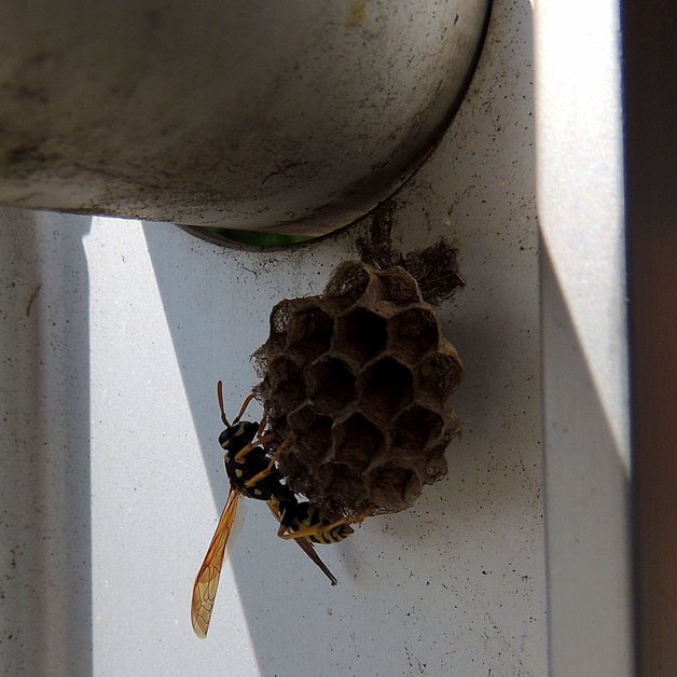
[INFO] the paper wasp located at 267,489 distance to camera (cm): 12.9
[INFO] larger camera distance the point at 72,622 or the point at 549,391: point at 72,622
[INFO] distance camera to the point at 270,620 (cm): 13.7
[INFO] the point at 133,660 depth (cm): 15.4
[INFO] straight-line distance the point at 72,622 to the paper wasp located at 267,489 (cm): 4.4
[INFO] Distance (the point at 270,620, the point at 549,391) (cm): 4.4
